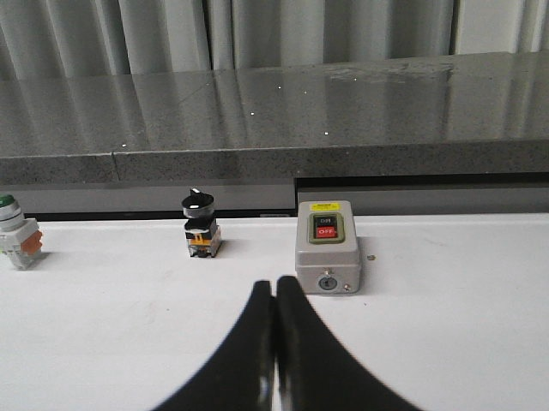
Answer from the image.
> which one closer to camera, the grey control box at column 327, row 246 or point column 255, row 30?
The grey control box at column 327, row 246, I think.
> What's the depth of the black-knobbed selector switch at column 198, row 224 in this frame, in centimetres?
Roughly 45.1 centimetres from the viewpoint.
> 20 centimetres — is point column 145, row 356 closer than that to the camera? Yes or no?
no
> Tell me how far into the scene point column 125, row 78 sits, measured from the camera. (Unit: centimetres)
Approximately 106.5 centimetres.
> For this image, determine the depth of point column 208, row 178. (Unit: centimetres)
The camera is 52.2 centimetres from point column 208, row 178.
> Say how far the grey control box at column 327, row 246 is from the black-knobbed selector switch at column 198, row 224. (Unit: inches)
About 5.8 inches, straight-line.
